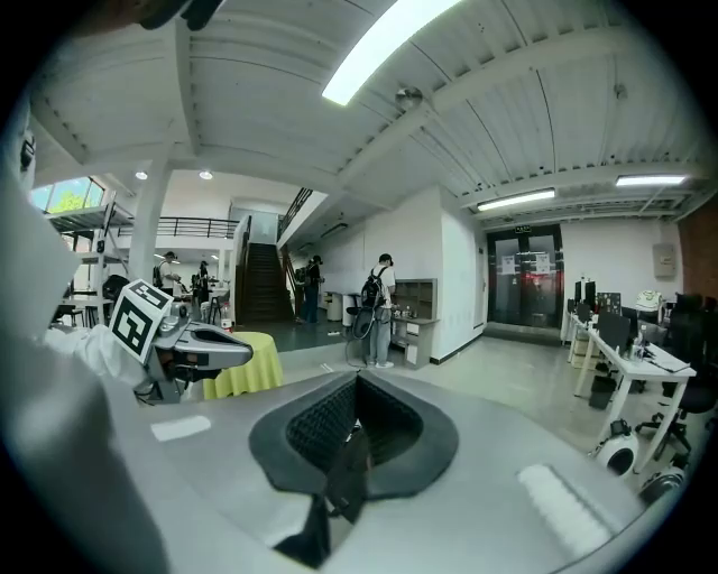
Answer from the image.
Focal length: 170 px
Comparing point (451, 298) and point (404, 212), the more distant object is point (404, 212).
The range from the camera to point (232, 275) is 3.0 m.
Looking through the camera, point (401, 229) is about 2.9 m away.
Measured from the camera, point (227, 266) is 5.8 m away.
In this image, the depth of point (450, 331) is roughly 2.5 m.
The camera is separated from point (490, 224) by 3.3 m.
